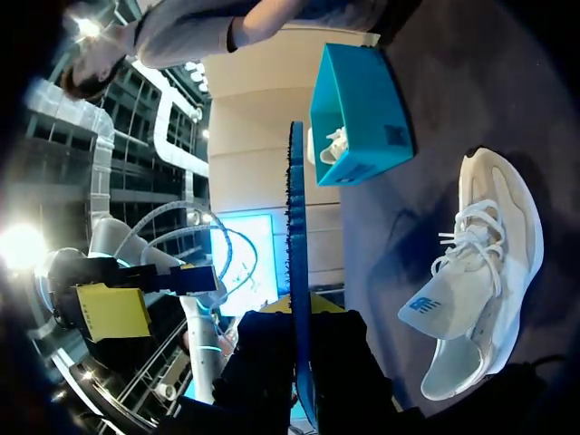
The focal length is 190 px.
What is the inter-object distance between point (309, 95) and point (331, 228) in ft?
5.116

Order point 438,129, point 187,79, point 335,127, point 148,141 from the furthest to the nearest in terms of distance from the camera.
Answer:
point 187,79, point 148,141, point 335,127, point 438,129

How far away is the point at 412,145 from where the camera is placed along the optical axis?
1.006 feet

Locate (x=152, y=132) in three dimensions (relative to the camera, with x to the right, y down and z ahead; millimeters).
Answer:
(-3439, -2061, 2977)

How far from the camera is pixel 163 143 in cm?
341.6

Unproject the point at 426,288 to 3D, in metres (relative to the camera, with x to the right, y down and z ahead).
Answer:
(0.106, 0.056, 0.133)

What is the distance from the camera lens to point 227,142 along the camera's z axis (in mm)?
1843

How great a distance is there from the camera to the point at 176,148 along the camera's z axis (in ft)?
13.010

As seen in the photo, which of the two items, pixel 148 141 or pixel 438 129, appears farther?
pixel 148 141

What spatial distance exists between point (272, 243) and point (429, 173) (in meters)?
1.669

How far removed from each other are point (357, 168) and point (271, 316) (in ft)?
1.291

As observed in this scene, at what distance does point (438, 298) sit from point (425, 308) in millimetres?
13

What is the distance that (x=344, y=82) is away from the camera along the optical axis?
29.1 centimetres

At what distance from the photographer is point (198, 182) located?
18.305ft

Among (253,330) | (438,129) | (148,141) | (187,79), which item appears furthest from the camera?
(187,79)

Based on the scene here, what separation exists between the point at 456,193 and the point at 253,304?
1974mm

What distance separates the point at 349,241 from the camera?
81.1 centimetres

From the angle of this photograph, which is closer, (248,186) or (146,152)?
(248,186)

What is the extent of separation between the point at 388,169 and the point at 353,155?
15.5 cm

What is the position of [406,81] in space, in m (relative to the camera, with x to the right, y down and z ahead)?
(0.207, -0.284, 0.261)

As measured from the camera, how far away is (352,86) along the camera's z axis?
0.292m

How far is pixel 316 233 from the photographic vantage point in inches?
79.19

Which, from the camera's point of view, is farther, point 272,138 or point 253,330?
point 272,138
